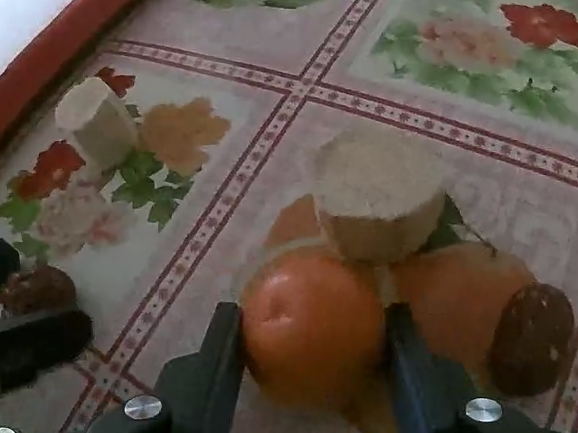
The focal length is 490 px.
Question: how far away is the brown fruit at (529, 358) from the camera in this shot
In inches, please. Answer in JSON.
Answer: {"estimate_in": 4.0}

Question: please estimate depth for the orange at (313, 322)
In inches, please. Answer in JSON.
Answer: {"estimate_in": 3.9}

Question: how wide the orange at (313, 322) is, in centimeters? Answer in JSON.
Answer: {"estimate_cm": 3.1}

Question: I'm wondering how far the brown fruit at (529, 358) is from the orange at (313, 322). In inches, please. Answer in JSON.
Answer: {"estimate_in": 2.0}

